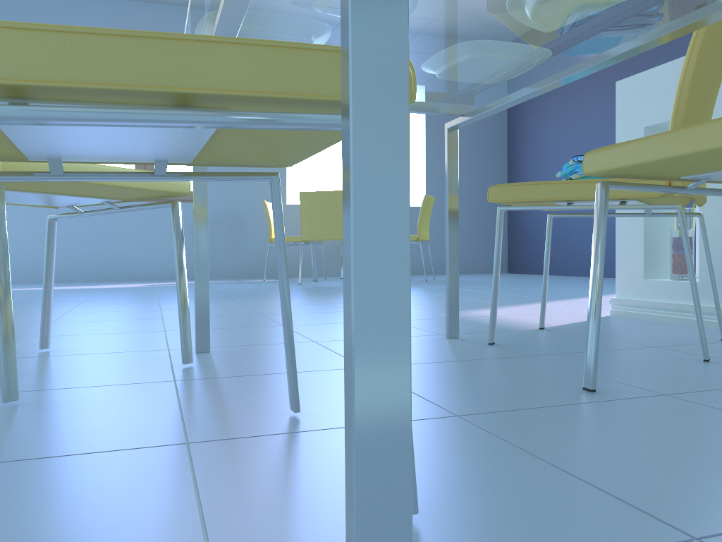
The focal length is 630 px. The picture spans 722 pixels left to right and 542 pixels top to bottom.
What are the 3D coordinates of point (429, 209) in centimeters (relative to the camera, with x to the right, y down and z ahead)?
(57, -51, 521)

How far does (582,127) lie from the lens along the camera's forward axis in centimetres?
565

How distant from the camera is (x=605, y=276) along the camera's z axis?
539 centimetres

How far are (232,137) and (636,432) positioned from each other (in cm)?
58

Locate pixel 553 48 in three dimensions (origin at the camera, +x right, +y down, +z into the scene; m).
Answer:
(0.34, -0.39, 1.10)

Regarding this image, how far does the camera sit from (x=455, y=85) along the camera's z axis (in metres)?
1.34

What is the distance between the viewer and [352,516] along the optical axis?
0.31m

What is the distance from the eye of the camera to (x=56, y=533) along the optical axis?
0.50 metres

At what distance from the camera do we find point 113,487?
593 millimetres

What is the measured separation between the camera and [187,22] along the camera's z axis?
3.17 ft

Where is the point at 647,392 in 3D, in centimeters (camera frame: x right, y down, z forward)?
(45, 19, 98)

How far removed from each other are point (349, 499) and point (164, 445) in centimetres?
47

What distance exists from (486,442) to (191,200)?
18.0ft

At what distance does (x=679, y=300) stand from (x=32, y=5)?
5.61m

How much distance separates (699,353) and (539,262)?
507 centimetres

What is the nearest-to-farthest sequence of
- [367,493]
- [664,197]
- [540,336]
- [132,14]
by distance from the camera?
[367,493] → [664,197] → [540,336] → [132,14]

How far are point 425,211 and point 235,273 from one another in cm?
196

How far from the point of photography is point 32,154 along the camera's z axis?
660mm

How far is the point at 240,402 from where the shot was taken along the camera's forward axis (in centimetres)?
93

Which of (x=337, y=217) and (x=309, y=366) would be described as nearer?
(x=309, y=366)

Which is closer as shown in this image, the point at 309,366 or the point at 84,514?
the point at 84,514

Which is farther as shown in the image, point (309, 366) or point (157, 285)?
point (157, 285)

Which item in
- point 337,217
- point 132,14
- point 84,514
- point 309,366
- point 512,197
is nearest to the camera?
point 84,514
